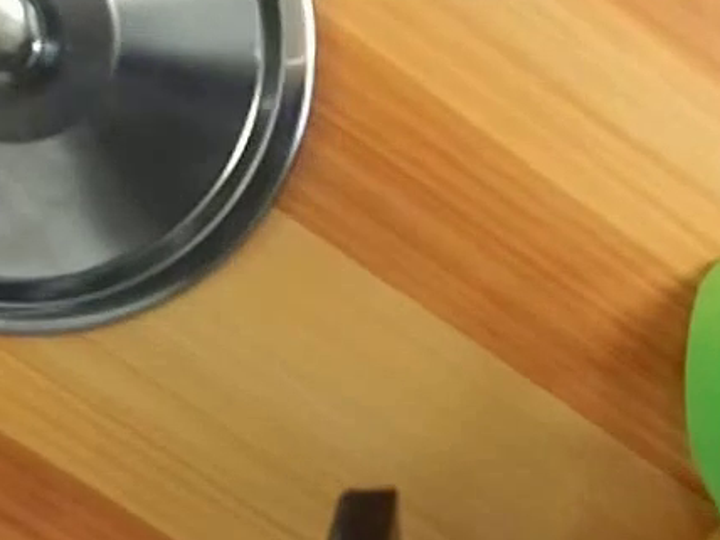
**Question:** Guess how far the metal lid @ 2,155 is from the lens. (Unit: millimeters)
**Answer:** 220 millimeters

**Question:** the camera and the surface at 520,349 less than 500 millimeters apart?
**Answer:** yes

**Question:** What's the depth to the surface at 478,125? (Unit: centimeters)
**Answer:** 21.7 centimeters

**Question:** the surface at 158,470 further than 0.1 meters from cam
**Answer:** yes

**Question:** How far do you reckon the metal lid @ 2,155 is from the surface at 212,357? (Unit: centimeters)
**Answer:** 4.8 centimeters

